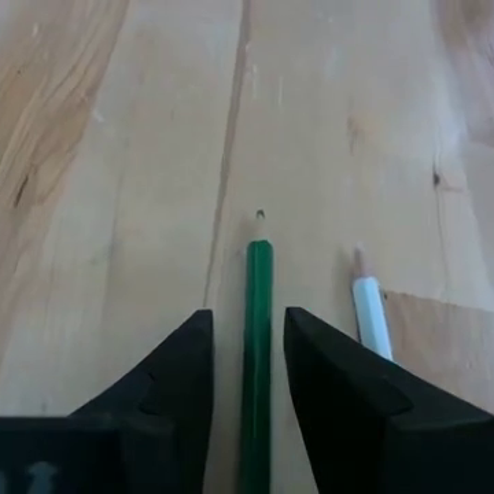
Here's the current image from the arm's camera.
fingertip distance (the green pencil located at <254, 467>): 31 millimeters
